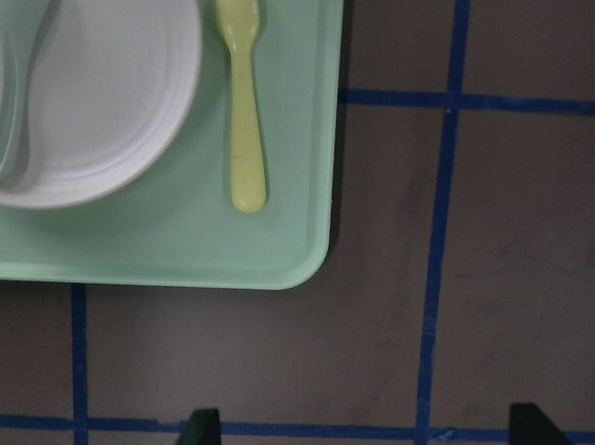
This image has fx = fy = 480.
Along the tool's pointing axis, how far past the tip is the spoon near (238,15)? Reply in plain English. Around 154 mm forward.
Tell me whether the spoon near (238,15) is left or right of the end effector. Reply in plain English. Left, that's it.
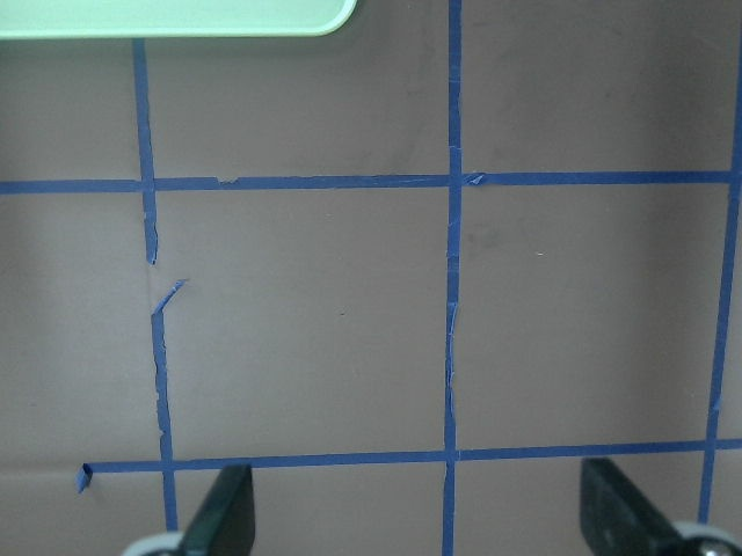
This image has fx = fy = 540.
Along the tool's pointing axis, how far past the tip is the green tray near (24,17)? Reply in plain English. Around 258 mm forward.
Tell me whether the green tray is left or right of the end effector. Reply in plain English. Left, that's it.
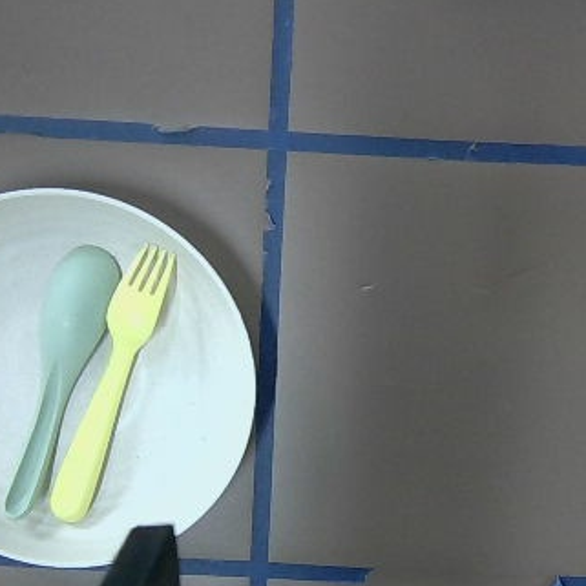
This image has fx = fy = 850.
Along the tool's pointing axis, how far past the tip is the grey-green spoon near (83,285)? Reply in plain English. Around 285 mm forward.
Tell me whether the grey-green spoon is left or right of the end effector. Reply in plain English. Left, that's it.
